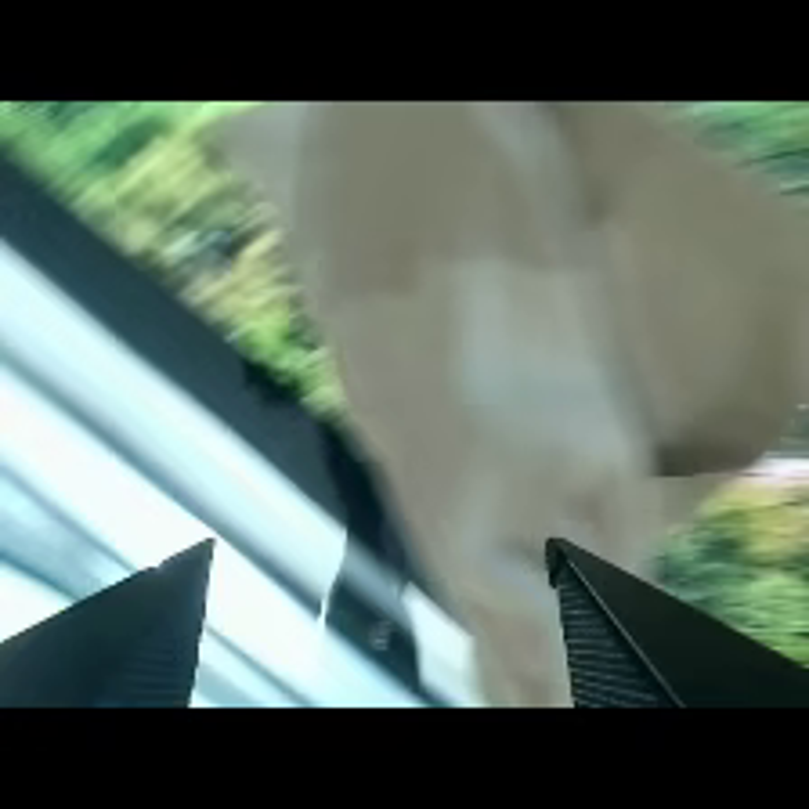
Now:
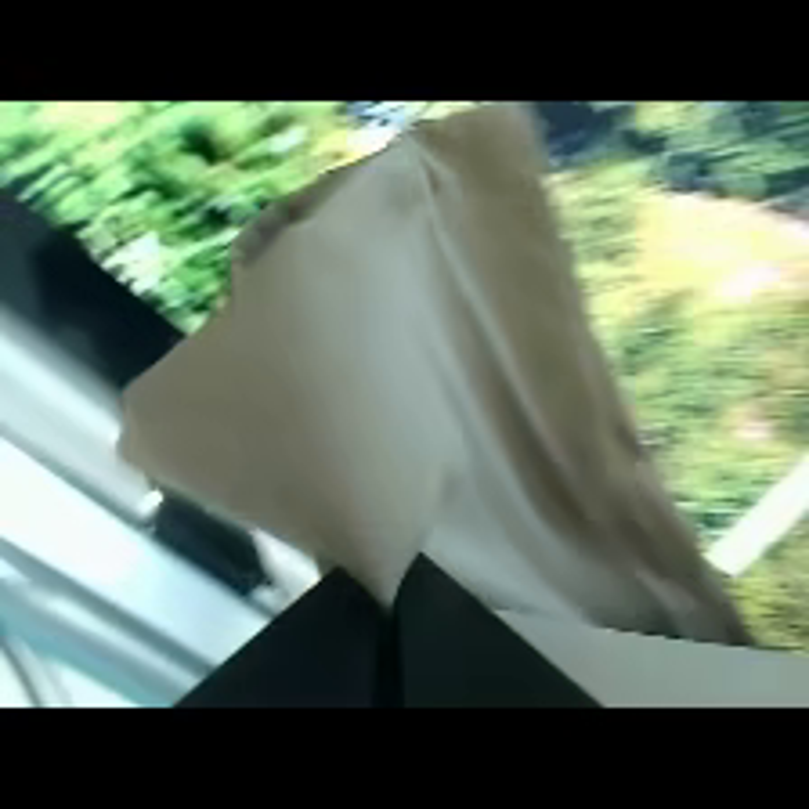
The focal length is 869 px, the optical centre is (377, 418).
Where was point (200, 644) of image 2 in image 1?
[295, 676]
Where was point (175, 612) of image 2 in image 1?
[272, 641]
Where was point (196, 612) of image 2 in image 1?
[292, 643]
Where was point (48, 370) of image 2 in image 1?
[169, 409]
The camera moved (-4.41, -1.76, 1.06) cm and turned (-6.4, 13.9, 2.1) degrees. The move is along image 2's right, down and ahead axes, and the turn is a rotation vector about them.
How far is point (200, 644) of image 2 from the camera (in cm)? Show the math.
Match in image 1: (295, 676)
Lens distortion: small
Corrected for the turn = (295, 676) rotated by (6.4, -13.9, -2.1) degrees = (86, 590)
Shift in x = 86 − 200 = -114 px
Pixels from centre = 86 − 377 = -291 px
Depth = (focal length × move right − pixels from centre × move ahead) / shift = (869 × (-4.41) − (-291) × 1.06) / (-114) = (-3832.29 − (-308.46)) / (-114) = -3523.83 / (-114) = 30.9 cm
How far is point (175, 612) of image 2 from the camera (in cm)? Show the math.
Match in image 1: (272, 641)
Lens distortion: small
Corrected for the turn = (272, 641) rotated by (6.4, -13.9, -2.1) degrees = (59, 557)
Shift in x = 59 − 175 = -116 px
Pixels from centre = 59 − 377 = -318 px
Depth = (focal length × move right − pixels from centre × move ahead) / shift = (869 × (-4.41) − (-318) × 1.06) / (-116) = (-3832.29 − (-337.08)) / (-116) = -3495.21 / (-116) = 30.1 cm
